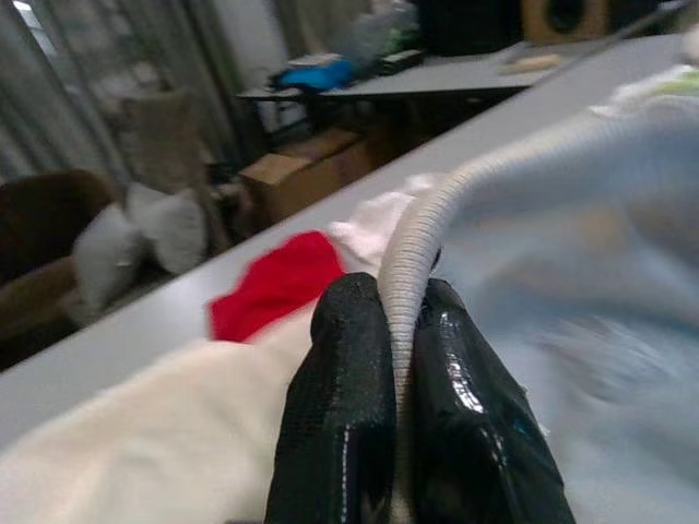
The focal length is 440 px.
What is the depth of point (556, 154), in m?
0.09
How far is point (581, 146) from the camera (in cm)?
9.0
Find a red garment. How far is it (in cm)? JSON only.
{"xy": [285, 278], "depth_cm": 47.1}
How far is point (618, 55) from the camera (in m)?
0.86
